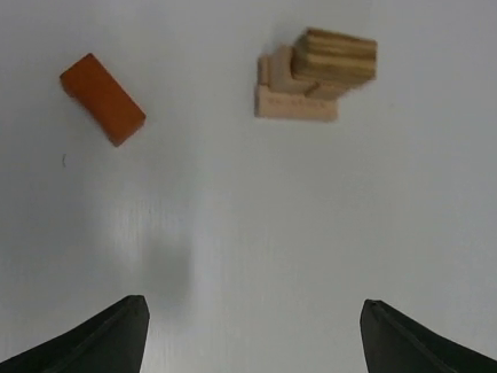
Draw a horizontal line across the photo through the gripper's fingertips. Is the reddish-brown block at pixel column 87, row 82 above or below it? Above.
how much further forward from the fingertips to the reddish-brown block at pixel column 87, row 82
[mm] ~227 millimetres.
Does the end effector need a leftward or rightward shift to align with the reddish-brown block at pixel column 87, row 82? Left.
